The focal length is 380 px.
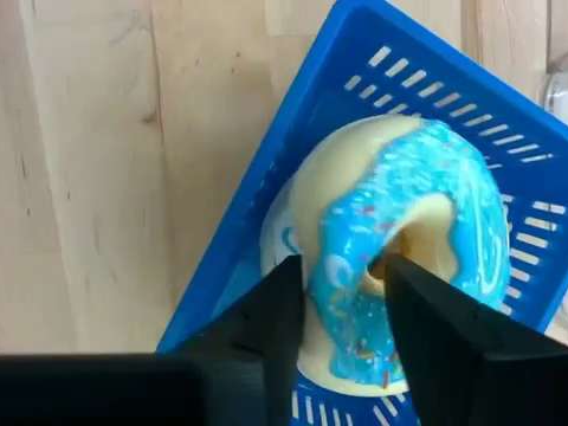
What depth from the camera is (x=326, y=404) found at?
0.596ft

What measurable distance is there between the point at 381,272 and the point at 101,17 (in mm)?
141

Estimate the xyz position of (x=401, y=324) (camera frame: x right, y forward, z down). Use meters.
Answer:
(0.028, 0.088, 0.026)

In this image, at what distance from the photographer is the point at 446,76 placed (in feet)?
0.376

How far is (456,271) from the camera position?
0.101m

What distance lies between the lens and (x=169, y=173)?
16.2cm

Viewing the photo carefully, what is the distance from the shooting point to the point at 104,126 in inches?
6.20

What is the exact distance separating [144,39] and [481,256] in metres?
0.144

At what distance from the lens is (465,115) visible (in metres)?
0.130

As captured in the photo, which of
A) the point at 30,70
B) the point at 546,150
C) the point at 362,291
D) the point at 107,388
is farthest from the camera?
the point at 30,70

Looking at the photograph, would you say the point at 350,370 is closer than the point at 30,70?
Yes

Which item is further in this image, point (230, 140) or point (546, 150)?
point (230, 140)

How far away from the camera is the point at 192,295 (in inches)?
4.31

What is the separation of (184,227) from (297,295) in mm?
91

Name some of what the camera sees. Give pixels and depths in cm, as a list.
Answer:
- small blue basket [495,142]: 13.7 cm
- blue-frosted doughnut [478,234]: 10.1 cm

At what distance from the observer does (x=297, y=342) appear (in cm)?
9.2

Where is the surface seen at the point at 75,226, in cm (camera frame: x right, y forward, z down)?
(-8.4, 16.2, 0.5)

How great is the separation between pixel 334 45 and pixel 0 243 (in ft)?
0.486
